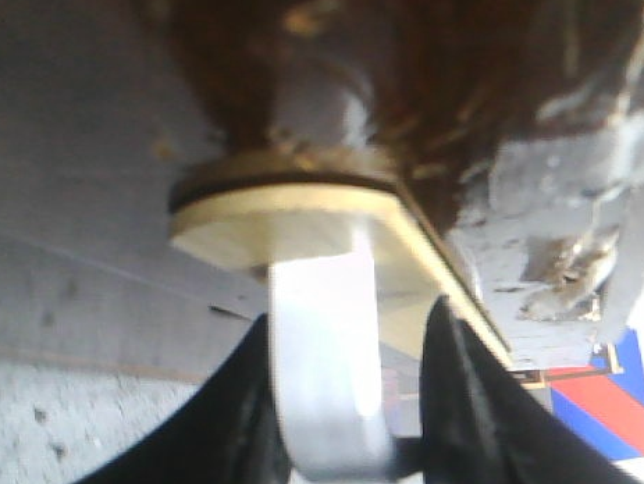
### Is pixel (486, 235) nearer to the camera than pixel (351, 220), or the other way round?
pixel (351, 220)

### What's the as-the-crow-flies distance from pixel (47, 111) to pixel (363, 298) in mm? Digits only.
47

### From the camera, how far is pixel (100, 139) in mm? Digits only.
74

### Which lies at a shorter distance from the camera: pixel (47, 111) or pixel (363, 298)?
pixel (47, 111)

